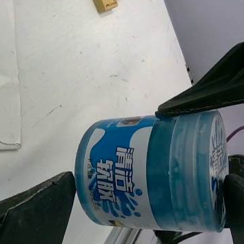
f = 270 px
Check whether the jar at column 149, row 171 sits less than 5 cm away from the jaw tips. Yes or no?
yes
